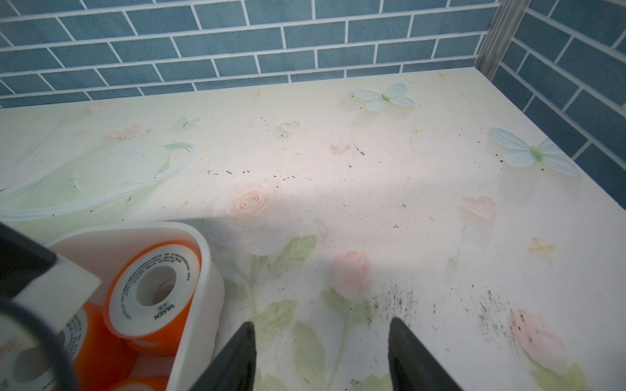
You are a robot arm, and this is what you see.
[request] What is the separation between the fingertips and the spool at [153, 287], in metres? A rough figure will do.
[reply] 0.17m
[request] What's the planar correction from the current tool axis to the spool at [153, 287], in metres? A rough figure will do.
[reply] left: 0.14m, then down: 0.06m
